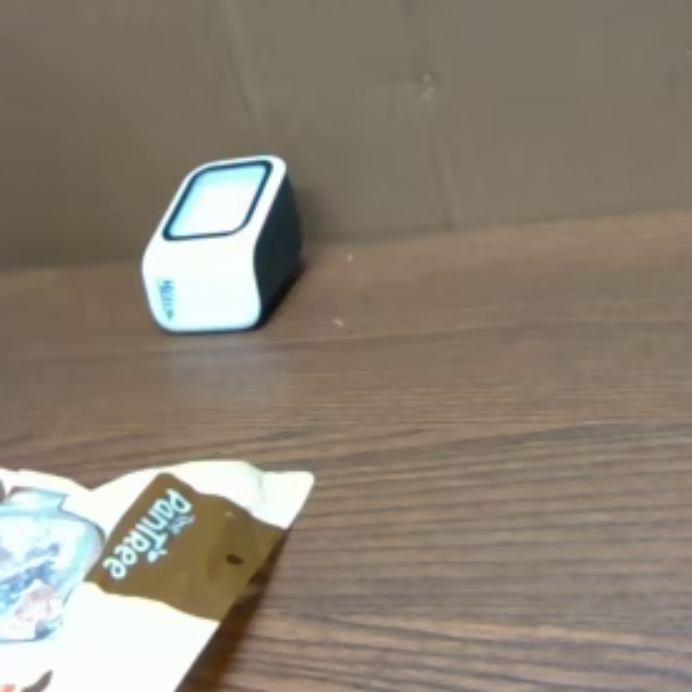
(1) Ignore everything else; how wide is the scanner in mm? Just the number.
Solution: 111
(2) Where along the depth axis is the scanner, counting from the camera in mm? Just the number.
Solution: 566
